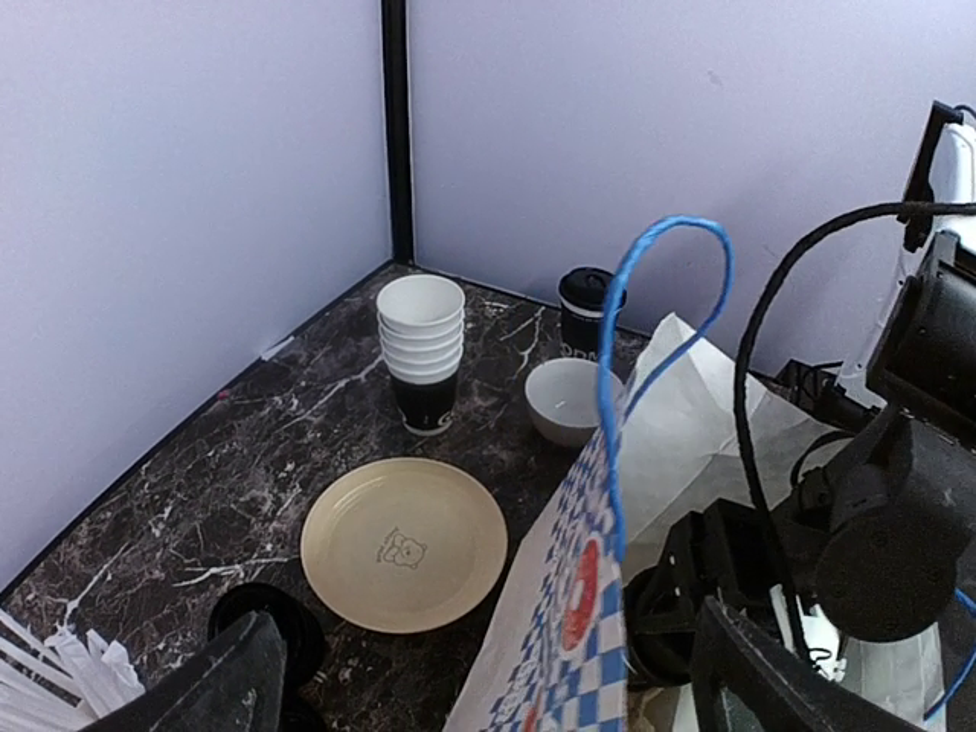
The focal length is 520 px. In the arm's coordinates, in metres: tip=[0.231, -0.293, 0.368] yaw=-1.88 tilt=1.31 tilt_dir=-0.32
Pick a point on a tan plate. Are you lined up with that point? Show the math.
Tan plate: pixel (404, 537)
Going straight down, the gripper lands: below the image
Gap right in the image ≈ -0.071 m
Gap up in the image ≈ 0.247 m
Image right, in the arm's axes = (cos(yaw), sin(yaw)) = (cos(-1.88), sin(-1.88)) = (-0.304, -0.953)
Image up, in the arm's axes = (-sin(yaw), cos(yaw)) = (0.953, -0.304)
Move = gap right · image right + gap up · image up = -0.071 · (-0.304, -0.953) + 0.247 · (0.953, -0.304) = (0.257, -0.007) m
New position = tip + move = (0.231, -0.293) + (0.257, -0.007) = (0.488, -0.300) m
Distance to move = √(0.257² + (-0.007)²) = 0.257 m
Lined up (within 0.02 m)? 0.257 ≥ 0.02, so no
